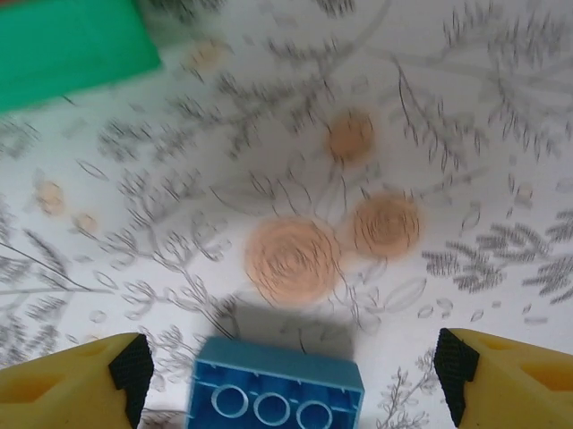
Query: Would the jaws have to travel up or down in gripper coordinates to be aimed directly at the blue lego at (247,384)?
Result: down
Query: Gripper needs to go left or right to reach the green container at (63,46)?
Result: left
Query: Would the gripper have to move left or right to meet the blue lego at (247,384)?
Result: left
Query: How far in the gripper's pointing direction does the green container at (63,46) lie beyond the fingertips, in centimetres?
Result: about 4.7 cm
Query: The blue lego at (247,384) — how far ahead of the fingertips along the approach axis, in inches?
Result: about 0.9 in
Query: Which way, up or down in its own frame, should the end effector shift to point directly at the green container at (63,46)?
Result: up
